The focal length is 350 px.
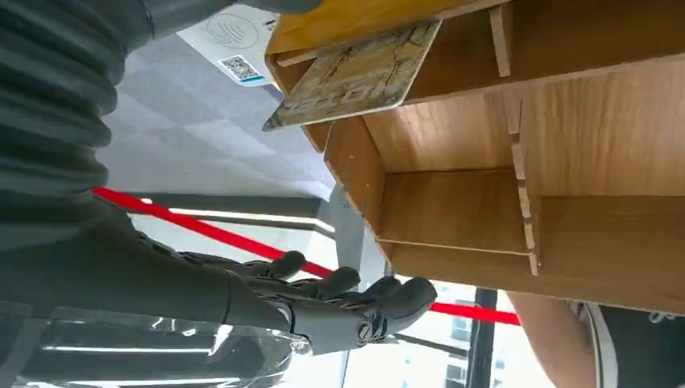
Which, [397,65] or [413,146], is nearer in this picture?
[397,65]

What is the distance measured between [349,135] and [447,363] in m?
3.939

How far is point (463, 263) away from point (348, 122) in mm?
119

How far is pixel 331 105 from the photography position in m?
0.113

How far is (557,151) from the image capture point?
191 mm

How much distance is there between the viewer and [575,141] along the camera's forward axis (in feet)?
0.597

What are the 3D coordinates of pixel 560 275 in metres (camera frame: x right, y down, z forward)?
(0.125, 0.045, 0.199)

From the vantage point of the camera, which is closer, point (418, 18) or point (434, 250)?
point (418, 18)

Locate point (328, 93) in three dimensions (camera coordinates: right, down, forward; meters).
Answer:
(-0.005, -0.036, 0.121)

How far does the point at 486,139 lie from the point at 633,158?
72 mm

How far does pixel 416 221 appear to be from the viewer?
23.3cm

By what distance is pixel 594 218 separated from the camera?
0.201m

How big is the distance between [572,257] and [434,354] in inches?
153.90

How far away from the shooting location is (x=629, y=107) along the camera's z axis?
0.160 metres

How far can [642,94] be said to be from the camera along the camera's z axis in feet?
0.503

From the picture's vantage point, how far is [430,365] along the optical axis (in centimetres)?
363.3

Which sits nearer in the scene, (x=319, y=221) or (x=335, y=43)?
(x=335, y=43)

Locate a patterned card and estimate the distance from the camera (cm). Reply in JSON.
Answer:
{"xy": [356, 77], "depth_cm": 12.0}
